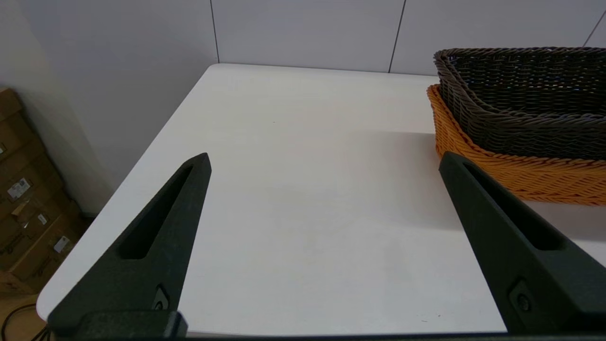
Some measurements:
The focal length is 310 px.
**Find the distance between the surface at (186, 152) and the camera. Use centimetres. Answer in JSON.**
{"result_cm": 44.5}

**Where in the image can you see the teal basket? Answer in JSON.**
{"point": null}

**Where in the image can you see the orange basket? Answer in JSON.**
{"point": [521, 177]}

**Next, the distance between the surface at (309, 312) and the surface at (432, 293). Use centimetres. Answer in JSON.**
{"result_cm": 12.3}

**Does the dark basket fall at a range of less than 39 centimetres from the camera? Answer in JSON.**
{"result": false}

